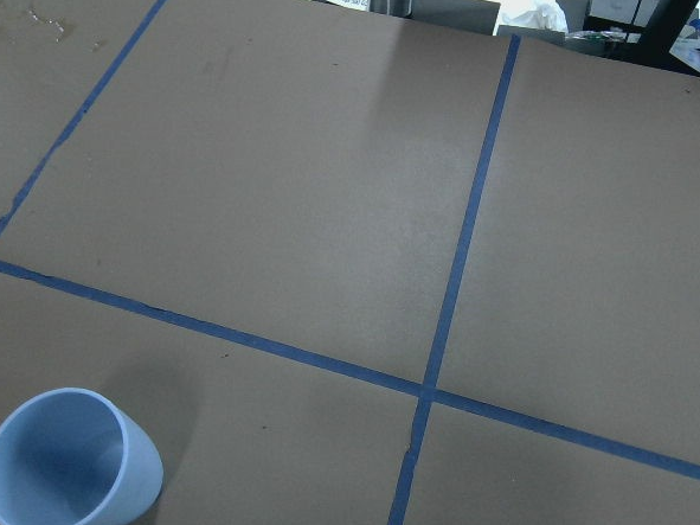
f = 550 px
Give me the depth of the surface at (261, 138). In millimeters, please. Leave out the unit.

534

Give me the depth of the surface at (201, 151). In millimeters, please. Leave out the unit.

527

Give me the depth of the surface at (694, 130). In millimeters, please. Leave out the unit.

535

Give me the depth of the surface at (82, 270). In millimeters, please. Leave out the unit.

467

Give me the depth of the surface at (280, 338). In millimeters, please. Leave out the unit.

438

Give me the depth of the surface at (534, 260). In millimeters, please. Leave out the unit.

470

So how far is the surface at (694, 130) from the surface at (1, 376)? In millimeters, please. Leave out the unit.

655

